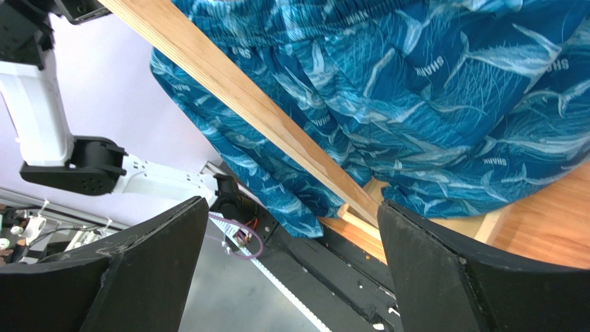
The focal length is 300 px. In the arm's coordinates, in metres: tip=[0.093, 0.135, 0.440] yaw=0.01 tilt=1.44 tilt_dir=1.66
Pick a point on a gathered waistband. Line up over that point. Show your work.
Gathered waistband: at (242, 23)
Going straight down, the gripper lands at: (444, 295)
Offset right in the image ≈ -0.036 m
Offset up in the image ≈ 0.158 m
Image right, in the arm's axes = (cos(yaw), sin(yaw)) = (cos(0.01), sin(0.01)) = (1.000, 0.010)
Image up, in the arm's axes = (-sin(yaw), cos(yaw)) = (-0.010, 1.000)
Move = offset right × image right + offset up × image up = -0.036 × (1.000, 0.010) + 0.158 × (-0.010, 1.000) = (-0.038, 0.158) m
Goal = tip + move = (0.093, 0.135) + (-0.038, 0.158) = (0.055, 0.293) m
Length of the move = √((-0.038)² + 0.158²) = 0.163 m
Already lined up (within 0.02 m)? 0.163 ≥ 0.02, so no
